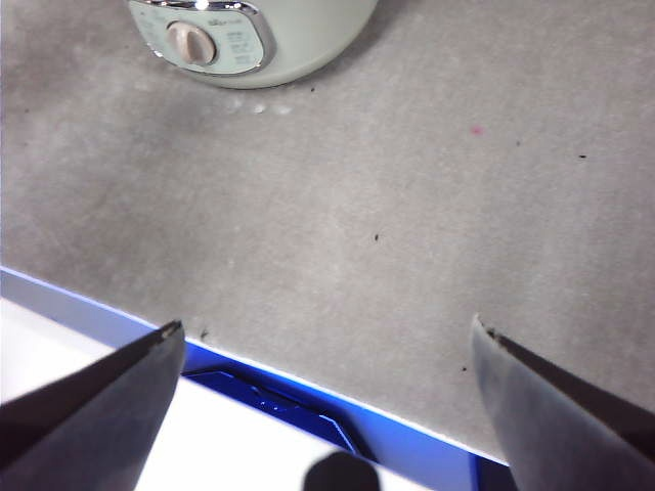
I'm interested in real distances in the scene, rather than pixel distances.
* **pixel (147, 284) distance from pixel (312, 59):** 0.244 m
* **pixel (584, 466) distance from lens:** 0.085 m
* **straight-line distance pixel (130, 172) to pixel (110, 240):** 0.069 m
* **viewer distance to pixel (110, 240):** 0.416 m
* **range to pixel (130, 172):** 0.438 m
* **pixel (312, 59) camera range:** 0.411 m
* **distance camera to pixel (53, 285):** 0.407 m
